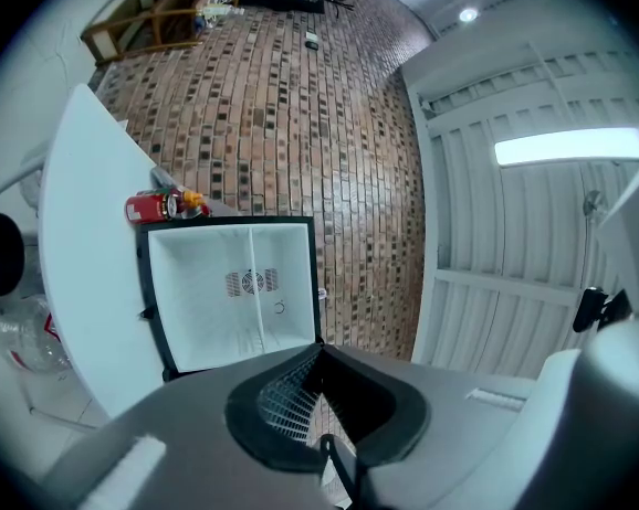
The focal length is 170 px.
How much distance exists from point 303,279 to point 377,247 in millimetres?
732

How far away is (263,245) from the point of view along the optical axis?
0.608m

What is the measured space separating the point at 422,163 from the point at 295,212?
4.380 feet

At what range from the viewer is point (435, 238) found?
4.685 ft

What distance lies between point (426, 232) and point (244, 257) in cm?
146.4

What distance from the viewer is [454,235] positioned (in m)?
1.492

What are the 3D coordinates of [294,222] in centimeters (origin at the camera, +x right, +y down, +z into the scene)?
(-6.9, -9.1, 45.8)

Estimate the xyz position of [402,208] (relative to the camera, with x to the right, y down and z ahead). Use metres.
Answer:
(0.630, -0.361, 1.169)

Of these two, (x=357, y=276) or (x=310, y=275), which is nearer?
(x=310, y=275)

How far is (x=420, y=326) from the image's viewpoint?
1447 millimetres

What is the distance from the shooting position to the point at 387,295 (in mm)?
1154

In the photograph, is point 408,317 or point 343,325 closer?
point 343,325

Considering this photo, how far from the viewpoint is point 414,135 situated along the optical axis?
123.7 cm

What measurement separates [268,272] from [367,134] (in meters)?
1.101

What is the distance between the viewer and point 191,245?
18.94 inches

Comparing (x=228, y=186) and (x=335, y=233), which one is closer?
(x=228, y=186)

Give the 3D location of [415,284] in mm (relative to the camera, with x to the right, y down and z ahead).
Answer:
(828, 249, 1312)

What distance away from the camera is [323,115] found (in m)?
0.833

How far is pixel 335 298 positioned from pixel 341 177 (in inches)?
27.78

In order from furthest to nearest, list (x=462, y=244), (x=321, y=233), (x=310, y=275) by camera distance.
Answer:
(x=462, y=244), (x=321, y=233), (x=310, y=275)

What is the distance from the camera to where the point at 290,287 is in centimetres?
60.7

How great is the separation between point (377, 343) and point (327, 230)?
95.9 cm

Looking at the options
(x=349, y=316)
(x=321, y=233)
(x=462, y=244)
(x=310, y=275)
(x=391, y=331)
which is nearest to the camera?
(x=310, y=275)
